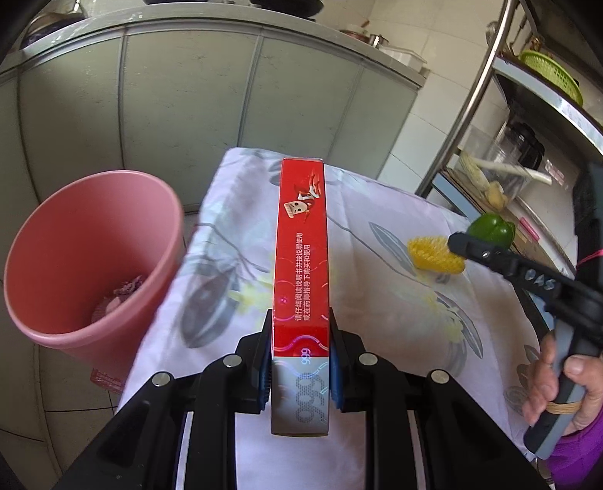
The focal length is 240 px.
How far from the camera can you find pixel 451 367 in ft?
0.58

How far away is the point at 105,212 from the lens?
0.24 m

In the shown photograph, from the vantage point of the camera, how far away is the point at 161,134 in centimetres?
57.6

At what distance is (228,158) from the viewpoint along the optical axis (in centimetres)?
31.4

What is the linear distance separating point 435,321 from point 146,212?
0.36 meters

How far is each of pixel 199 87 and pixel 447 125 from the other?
3.160ft

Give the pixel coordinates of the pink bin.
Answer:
(90, 257)

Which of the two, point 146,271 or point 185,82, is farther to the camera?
point 185,82

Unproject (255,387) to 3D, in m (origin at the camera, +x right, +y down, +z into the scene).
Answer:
(-0.015, 0.047, 0.068)

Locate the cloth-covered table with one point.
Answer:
(380,210)

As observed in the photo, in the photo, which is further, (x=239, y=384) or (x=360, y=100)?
(x=360, y=100)

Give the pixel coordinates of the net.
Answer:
(434, 255)

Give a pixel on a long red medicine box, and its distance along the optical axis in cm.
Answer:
(301, 241), 10.5 cm

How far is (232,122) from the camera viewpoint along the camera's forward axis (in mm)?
672

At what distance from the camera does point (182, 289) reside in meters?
0.15

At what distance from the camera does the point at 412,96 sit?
86.5cm

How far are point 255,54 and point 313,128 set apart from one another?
0.37 metres

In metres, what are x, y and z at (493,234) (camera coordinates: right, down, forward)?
(0.328, -0.022, 0.310)

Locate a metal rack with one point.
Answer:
[554,97]

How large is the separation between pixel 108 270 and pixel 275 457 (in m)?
0.35

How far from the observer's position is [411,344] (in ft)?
0.61

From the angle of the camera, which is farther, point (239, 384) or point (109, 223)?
point (109, 223)
